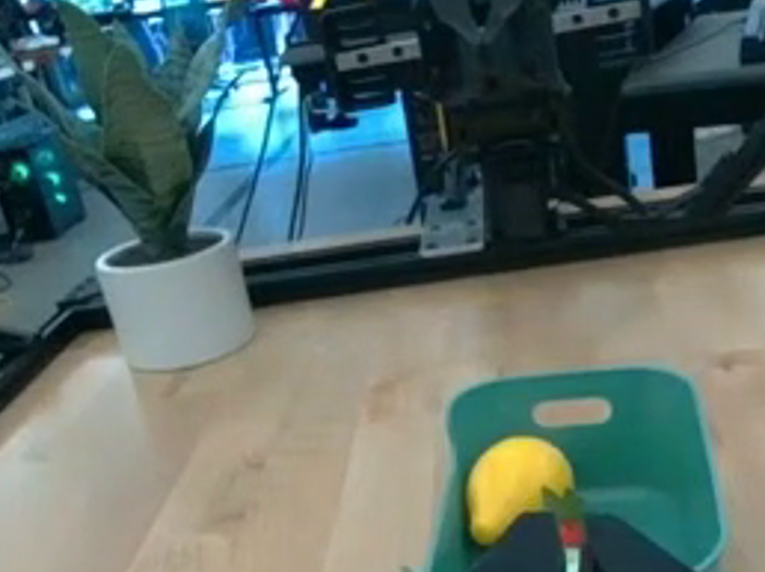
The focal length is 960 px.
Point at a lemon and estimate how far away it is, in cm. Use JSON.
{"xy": [523, 466], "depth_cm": 39.2}
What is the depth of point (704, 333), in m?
0.578
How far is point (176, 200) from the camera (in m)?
0.638
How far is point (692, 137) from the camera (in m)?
1.089
